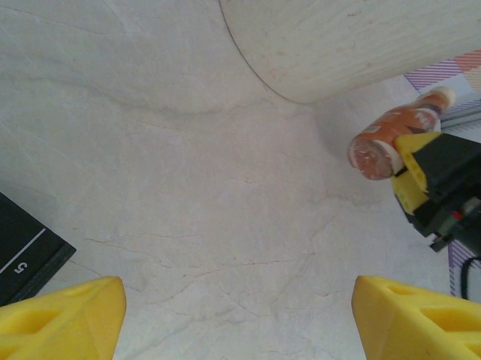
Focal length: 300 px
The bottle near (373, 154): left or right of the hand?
right
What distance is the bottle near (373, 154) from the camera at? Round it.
32 centimeters
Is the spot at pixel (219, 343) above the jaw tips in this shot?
no
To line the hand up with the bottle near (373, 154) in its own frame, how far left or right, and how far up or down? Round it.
15 centimeters to the right; 4 centimeters down
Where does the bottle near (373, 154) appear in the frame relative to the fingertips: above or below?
above
